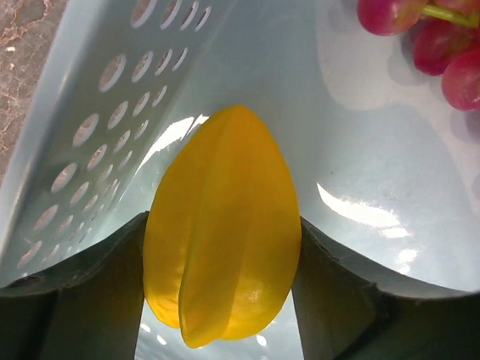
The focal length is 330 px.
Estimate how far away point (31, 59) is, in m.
0.142
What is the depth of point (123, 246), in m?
0.102
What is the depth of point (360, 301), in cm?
6.4
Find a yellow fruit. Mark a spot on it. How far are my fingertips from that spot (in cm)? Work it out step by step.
Where the fingertips would meet: pixel (218, 216), depth ≈ 14.9 cm
Yellow fruit: pixel (221, 244), depth ≈ 10.9 cm
Ahead = object depth − fingertip depth = 10.9 − 14.9 = -4.0 cm
Right of the fingertips ≈ 0.1 cm
Down from the fingertips ≈ 0.4 cm
Distance = √(ahead² + right² + down²) = √((-4.0)² + 0.1² + 0.4²) = 4.0 cm
